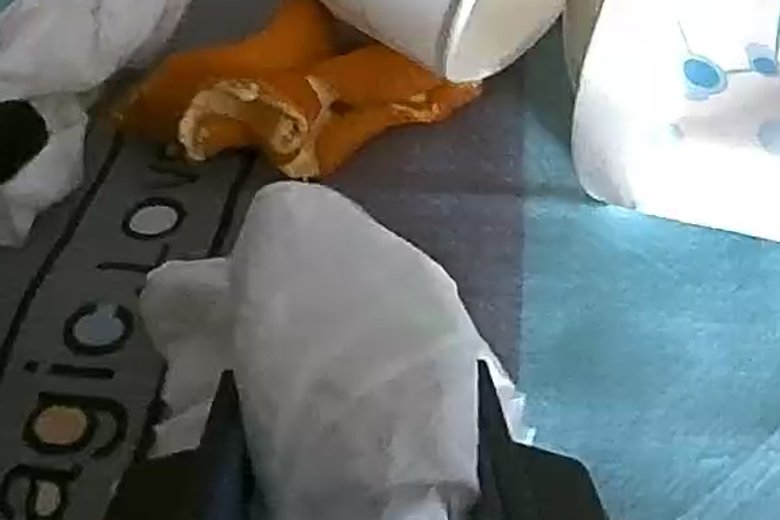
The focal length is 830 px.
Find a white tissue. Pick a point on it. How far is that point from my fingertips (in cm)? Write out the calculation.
Where the fingertips would meet: pixel (358, 423), depth ≈ 12.9 cm
White tissue: pixel (352, 343), depth ≈ 10.2 cm
Forward = object depth - fingertip depth = 10.2 - 12.9 = -2.7 cm
Right of the fingertips ≈ -0.1 cm
Down from the fingertips ≈ -1.8 cm
Distance = √(forward² + right² + down²) = √((-2.7)² + (-0.1)² + (-1.8)²) = 3.2 cm
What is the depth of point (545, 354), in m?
0.140
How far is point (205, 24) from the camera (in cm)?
23.5
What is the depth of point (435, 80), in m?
0.181
